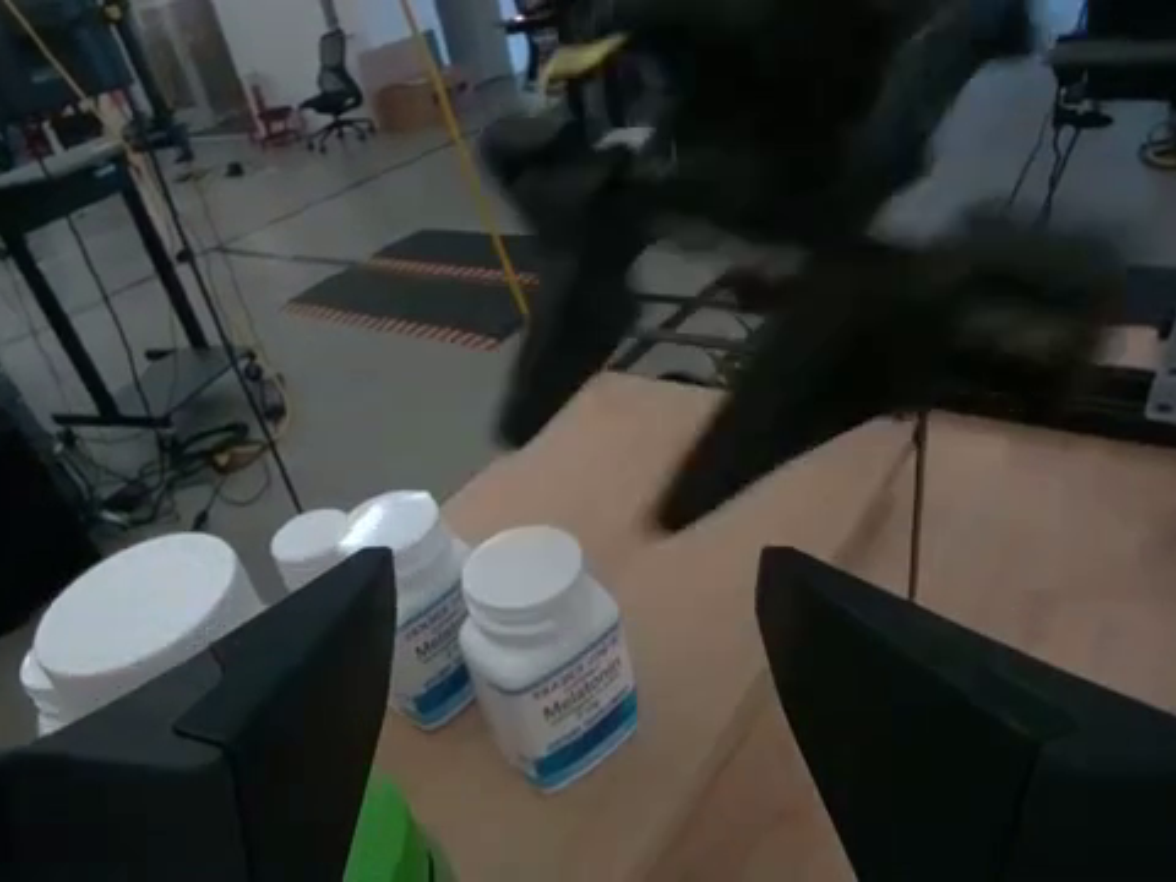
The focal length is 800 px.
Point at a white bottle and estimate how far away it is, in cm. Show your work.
Pixel: (550, 650)
Edge pixels: (470, 678), (623, 633)
Span in pixels = √((623 - 470)² + (678 - 633)²) = 159 px
Actual span ≈ 5.2 cm
Distance from the camera = focal length · actual span / span in pixels = 800 · 5.2 / 159 = 26.2 cm
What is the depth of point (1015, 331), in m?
0.165
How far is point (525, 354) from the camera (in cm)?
23.5
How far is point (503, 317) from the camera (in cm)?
320.6
